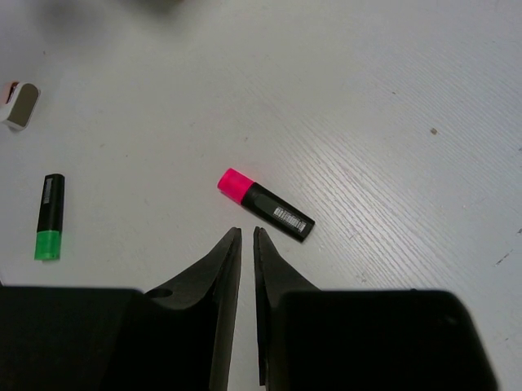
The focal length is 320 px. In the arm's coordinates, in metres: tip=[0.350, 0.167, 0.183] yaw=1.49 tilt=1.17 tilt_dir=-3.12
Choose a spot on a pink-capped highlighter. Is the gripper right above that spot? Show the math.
Pink-capped highlighter: pixel (241, 189)
Going straight down, the gripper lands at: (295, 263)
Offset right in the image ≈ -0.050 m
Offset up in the image ≈ 0.072 m
Image right, in the arm's axes = (cos(yaw), sin(yaw)) = (cos(1.49), sin(1.49)) = (0.081, 0.997)
Image up, in the arm's axes = (-sin(yaw), cos(yaw)) = (-0.997, 0.081)
Move = offset right × image right + offset up × image up = -0.050 × (0.081, 0.997) + 0.072 × (-0.997, 0.081) = (-0.076, -0.044) m
New position = tip + move = (0.350, 0.167) + (-0.076, -0.044) = (0.274, 0.123) m
Length of the move = √((-0.076)² + (-0.044)²) = 0.088 m
Lined up (within 0.02 m)? 0.088 ≥ 0.02, so no
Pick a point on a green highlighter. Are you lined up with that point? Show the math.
Green highlighter: pixel (51, 205)
Going straight down, the gripper lands at: (295, 263)
Offset right in the image ≈ -0.290 m
Offset up in the image ≈ 0.070 m
Image right, in the arm's axes = (cos(yaw), sin(yaw)) = (cos(1.49), sin(1.49)) = (0.081, 0.997)
Image up, in the arm's axes = (-sin(yaw), cos(yaw)) = (-0.997, 0.081)
Move = offset right × image right + offset up × image up = -0.290 × (0.081, 0.997) + 0.070 × (-0.997, 0.081) = (-0.093, -0.283) m
New position = tip + move = (0.350, 0.167) + (-0.093, -0.283) = (0.257, -0.116) m
Length of the move = √((-0.093)² + (-0.283)²) = 0.298 m
Lined up (within 0.02 m)? 0.298 ≥ 0.02, so no
